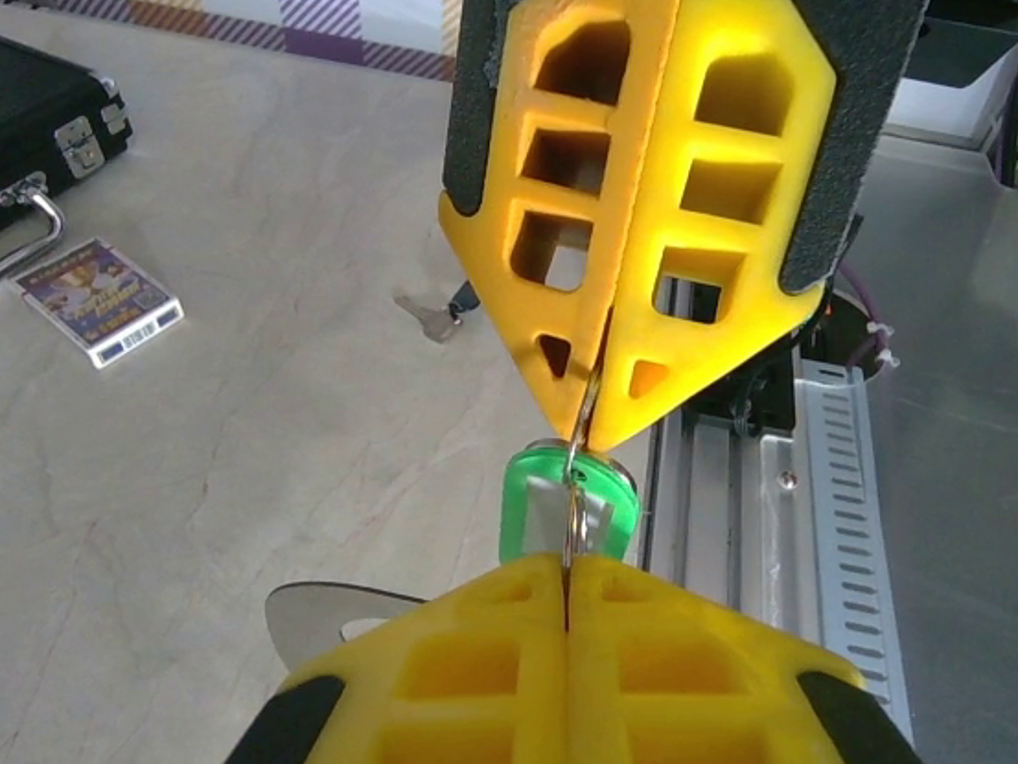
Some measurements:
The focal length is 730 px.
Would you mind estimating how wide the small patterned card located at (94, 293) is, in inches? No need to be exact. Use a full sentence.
Width-wise, the small patterned card located at (94, 293) comes in at 2 inches.
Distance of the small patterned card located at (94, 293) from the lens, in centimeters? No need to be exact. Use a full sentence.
Relative to the camera, the small patterned card located at (94, 293) sits at a depth of 45 centimeters.
